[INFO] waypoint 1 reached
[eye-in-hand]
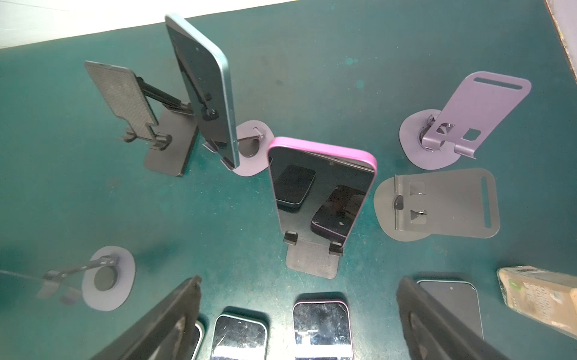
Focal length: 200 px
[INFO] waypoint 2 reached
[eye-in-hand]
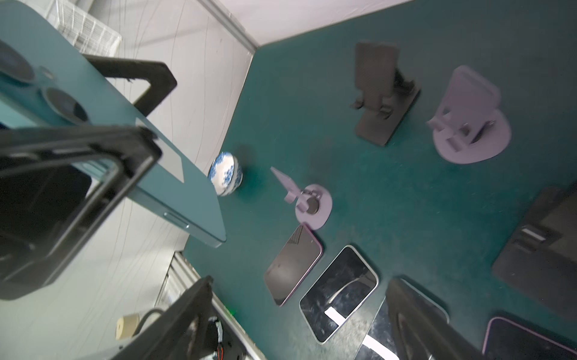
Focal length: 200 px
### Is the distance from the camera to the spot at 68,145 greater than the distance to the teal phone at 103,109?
no

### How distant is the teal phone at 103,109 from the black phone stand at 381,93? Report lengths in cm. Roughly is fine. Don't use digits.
thirty-two centimetres

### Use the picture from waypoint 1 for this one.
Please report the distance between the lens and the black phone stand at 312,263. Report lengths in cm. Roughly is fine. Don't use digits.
twenty-seven centimetres

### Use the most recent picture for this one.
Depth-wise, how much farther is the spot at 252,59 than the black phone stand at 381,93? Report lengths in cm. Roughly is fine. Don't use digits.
forty-three centimetres

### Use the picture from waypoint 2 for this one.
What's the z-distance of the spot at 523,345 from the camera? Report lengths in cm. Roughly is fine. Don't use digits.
twenty-one centimetres

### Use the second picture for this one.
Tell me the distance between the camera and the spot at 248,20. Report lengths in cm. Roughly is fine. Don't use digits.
sixty-five centimetres

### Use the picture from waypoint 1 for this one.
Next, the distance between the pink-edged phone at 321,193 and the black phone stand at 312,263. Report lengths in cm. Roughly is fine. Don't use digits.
fifteen centimetres

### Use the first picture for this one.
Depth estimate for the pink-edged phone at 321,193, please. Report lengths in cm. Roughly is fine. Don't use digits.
fifteen centimetres

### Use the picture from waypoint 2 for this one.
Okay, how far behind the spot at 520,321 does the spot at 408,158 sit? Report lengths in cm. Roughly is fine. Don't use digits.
eleven centimetres

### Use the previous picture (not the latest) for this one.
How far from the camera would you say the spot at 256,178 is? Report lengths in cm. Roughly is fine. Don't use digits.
thirty-one centimetres

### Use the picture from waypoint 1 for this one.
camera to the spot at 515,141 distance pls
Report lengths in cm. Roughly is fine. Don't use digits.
twenty-eight centimetres

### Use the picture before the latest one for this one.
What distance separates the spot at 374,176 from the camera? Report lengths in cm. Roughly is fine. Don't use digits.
twelve centimetres

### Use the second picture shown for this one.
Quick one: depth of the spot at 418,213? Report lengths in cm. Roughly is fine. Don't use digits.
thirty centimetres

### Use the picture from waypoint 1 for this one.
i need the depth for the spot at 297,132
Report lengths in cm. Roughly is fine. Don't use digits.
thirty-two centimetres

